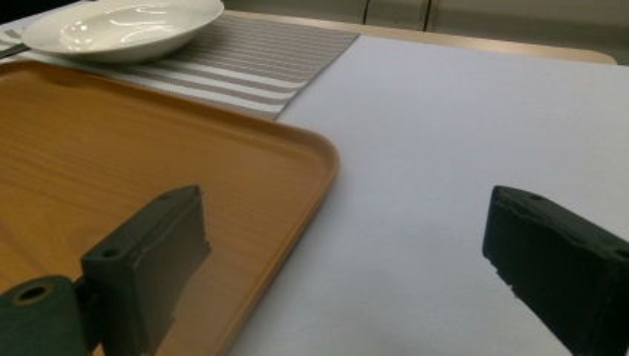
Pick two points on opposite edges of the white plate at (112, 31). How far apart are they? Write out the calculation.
True span: about 18.6 cm
Edges: (25, 31), (198, 31)
Span in pixels = 198 - 25 = 173 px
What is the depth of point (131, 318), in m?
0.062
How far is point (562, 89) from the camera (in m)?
0.283
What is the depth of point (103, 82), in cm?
29.3
